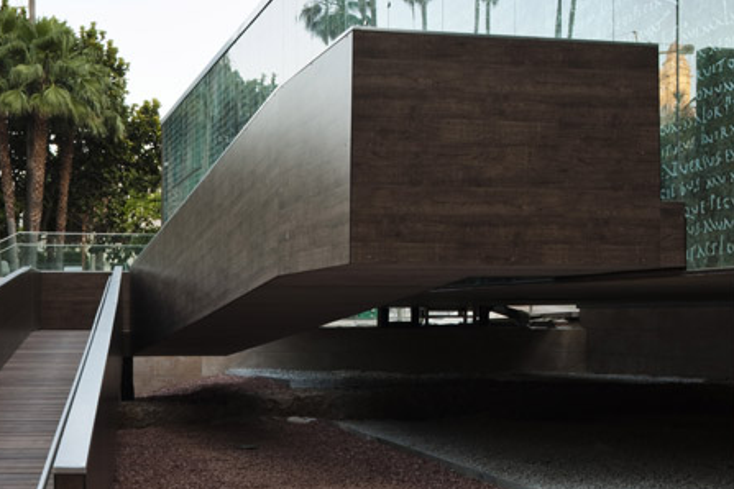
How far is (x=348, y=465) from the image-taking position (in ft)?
40.0

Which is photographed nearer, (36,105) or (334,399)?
(334,399)

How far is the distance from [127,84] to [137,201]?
416 cm

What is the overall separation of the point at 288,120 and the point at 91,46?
29009 mm

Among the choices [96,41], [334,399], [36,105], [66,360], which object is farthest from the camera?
[96,41]

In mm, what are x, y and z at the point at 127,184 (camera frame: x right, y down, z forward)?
(-8397, -2106, 37703)

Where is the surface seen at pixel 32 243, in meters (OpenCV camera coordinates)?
(-5.85, -0.02, 18.82)

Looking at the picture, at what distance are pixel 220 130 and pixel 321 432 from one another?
15.0ft

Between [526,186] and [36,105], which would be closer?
[526,186]

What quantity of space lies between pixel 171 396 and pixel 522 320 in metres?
8.99

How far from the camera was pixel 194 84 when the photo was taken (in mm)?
19033

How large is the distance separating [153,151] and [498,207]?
32229mm

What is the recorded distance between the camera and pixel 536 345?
22.5 m

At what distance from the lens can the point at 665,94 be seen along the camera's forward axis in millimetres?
7603

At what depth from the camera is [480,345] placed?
22418mm

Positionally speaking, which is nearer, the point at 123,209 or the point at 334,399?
the point at 334,399

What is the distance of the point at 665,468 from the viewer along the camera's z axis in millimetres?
11338

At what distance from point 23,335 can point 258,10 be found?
17.2ft

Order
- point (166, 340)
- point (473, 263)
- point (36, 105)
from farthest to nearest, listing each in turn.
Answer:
point (36, 105)
point (166, 340)
point (473, 263)

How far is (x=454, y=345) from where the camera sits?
22373mm

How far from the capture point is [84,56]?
108 feet

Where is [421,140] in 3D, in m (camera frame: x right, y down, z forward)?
(0.36, -0.70, 7.16)

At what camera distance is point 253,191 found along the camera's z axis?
9.93 metres
